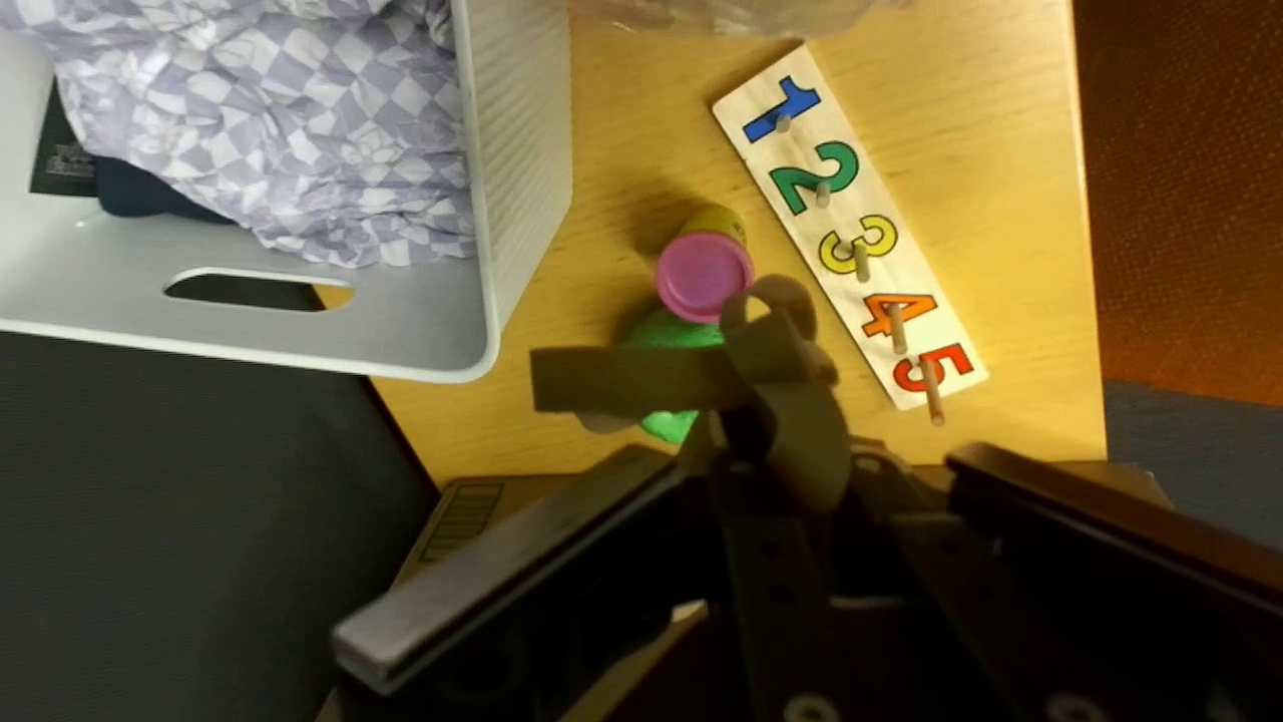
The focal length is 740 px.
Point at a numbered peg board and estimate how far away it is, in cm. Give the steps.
Pixel: (851, 232)
Endpoints: (805, 262), (898, 209)
Span in pixels = sqrt((898 - 805)^2 + (262 - 209)^2) = 107 px
Actual span ≈ 5.6 cm
Distance from the camera = focal length * actual span / span in pixels = 740 * 5.6 / 107 = 38.7 cm
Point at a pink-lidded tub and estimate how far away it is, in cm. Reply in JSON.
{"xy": [706, 278], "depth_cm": 38.2}
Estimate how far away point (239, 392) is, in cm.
47.8
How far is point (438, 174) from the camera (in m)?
0.365
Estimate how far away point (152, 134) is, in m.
0.334
